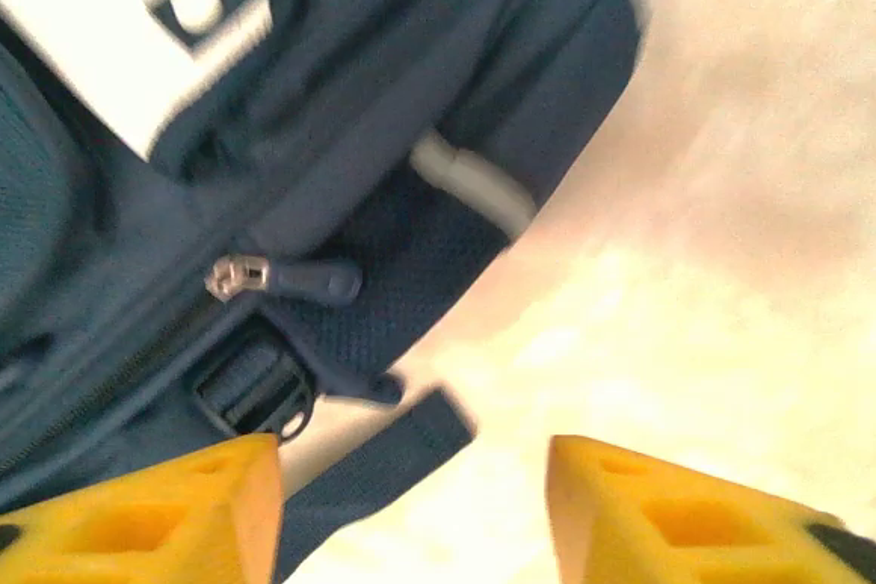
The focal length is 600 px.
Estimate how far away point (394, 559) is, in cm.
22.5
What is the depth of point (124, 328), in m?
0.17
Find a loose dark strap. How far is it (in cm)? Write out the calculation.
Position in the image: (366, 454)
Edges: (338, 461), (375, 511)
Apparent size = √((375 - 338)² + (511 - 461)²) = 62 px
True size ≈ 2.3 cm
Depth = focal length × true size / apparent size = 600 × 2.3 / 62 = 22.3 cm
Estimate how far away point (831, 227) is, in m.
0.25
